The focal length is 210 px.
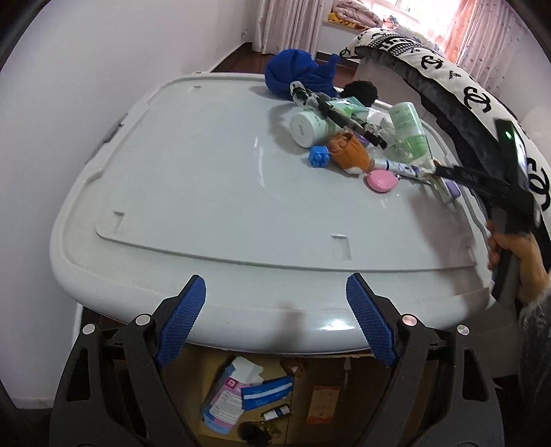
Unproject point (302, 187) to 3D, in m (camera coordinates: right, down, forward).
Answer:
(0.027, -0.039, 0.223)

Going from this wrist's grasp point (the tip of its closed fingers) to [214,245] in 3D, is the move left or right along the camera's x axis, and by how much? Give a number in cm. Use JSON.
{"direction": "left", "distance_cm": 5.4}

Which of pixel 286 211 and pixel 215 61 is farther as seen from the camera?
pixel 215 61

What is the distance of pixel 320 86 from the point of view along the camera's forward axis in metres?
0.293

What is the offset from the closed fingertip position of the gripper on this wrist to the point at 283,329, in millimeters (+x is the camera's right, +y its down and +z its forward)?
(4, 44, 15)

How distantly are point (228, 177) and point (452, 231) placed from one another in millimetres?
308

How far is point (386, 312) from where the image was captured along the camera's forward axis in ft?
0.247

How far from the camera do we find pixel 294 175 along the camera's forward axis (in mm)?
231

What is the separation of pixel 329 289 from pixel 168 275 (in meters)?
0.136

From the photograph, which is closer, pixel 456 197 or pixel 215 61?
pixel 456 197

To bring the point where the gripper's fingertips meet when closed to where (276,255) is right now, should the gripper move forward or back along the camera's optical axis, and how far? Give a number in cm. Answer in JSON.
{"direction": "forward", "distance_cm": 4.8}

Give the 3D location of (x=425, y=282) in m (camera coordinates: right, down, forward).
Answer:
(0.160, 0.063, 0.183)

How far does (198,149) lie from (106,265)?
169 mm

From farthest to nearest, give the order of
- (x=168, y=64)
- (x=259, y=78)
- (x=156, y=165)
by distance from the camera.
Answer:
(x=168, y=64) → (x=259, y=78) → (x=156, y=165)

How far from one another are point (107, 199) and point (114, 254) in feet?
0.236

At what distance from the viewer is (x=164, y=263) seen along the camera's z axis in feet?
0.526

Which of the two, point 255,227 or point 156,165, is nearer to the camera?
point 255,227

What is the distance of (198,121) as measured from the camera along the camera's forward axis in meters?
0.263

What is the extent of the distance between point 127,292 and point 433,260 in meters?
0.313

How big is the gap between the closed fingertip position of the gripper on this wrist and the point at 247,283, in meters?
0.043

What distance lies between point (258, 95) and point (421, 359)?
1.270 feet

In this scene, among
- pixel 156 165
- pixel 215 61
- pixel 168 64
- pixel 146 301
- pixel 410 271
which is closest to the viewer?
pixel 146 301

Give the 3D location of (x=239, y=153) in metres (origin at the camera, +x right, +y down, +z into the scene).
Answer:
(-0.045, -0.083, 0.237)

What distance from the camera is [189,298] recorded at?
0.295ft

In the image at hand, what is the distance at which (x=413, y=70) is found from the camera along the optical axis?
0.487m

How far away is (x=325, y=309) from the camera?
16.0 cm

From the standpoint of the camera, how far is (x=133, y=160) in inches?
8.41
